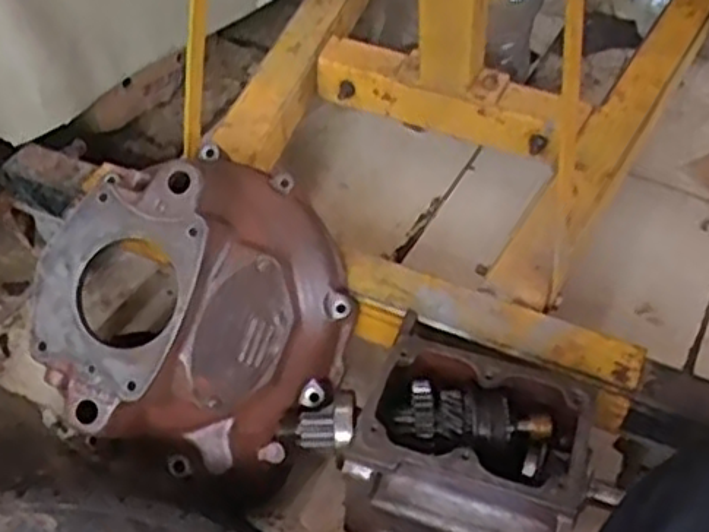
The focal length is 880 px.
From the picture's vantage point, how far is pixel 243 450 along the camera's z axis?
0.908 meters

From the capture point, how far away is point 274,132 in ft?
3.904

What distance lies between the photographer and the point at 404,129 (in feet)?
4.381

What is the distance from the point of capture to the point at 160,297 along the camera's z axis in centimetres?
112.5

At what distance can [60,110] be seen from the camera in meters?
1.114

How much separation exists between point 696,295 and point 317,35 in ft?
2.150

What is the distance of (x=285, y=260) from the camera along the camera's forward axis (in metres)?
0.905

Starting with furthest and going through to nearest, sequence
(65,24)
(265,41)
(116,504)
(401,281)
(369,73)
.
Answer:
(265,41) → (369,73) → (65,24) → (401,281) → (116,504)

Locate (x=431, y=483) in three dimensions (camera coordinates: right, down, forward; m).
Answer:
(0.068, 0.192, 0.783)

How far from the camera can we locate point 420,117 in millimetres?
1285

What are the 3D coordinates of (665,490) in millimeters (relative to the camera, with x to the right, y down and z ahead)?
(152, 110, 436)

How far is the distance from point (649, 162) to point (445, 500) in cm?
76.8

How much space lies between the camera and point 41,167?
110.3 centimetres

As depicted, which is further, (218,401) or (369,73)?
(369,73)

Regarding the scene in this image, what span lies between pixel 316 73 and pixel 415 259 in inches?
12.23

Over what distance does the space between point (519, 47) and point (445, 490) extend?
2.693 ft

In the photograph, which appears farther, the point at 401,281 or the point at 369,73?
the point at 369,73

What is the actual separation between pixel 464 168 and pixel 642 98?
0.872ft

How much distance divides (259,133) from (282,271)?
0.341 meters

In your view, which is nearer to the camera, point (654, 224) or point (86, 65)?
point (86, 65)

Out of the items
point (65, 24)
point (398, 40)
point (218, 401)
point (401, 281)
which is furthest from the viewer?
point (398, 40)

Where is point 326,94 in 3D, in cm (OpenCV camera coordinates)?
(-4.2, -25.7, 131.9)

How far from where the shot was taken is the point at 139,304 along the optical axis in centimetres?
112.6
